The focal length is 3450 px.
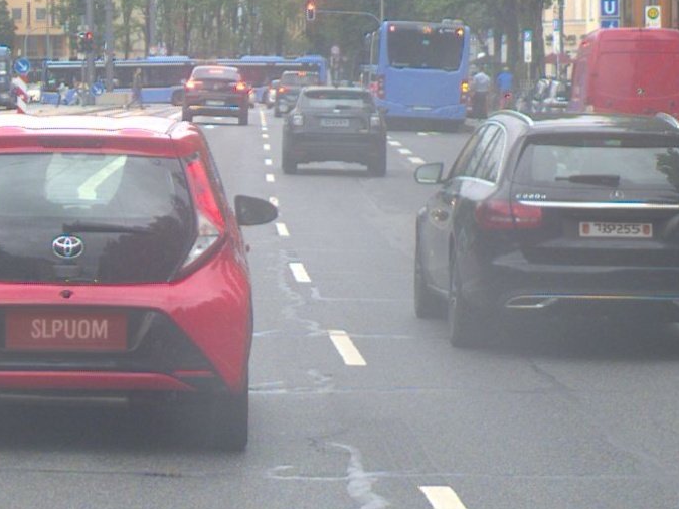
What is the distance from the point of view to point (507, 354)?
20507 mm

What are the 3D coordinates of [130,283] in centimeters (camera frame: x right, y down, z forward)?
(-87, 12, 1437)

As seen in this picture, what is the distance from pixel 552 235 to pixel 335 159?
3907 cm

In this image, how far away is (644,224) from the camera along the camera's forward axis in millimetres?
19919

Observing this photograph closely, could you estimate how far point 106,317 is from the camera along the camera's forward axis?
47.2 feet

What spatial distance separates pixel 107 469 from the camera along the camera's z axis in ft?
47.7

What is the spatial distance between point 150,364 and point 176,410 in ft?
0.95

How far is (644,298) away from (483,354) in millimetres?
1525

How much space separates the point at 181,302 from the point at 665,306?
20.1ft

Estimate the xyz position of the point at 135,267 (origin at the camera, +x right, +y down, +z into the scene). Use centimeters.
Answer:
(-85, 5, 1435)

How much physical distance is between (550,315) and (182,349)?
5.91 m

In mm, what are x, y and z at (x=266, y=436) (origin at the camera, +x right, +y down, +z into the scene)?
(-310, 757, 14536)

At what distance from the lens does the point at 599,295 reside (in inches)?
785

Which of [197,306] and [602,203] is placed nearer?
[197,306]

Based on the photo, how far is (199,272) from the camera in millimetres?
14405

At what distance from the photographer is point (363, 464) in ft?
49.0

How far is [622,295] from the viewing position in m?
19.9

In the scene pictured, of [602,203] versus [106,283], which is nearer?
[106,283]

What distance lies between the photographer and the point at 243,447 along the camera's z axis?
1463 centimetres

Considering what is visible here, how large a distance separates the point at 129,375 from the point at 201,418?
1.88ft
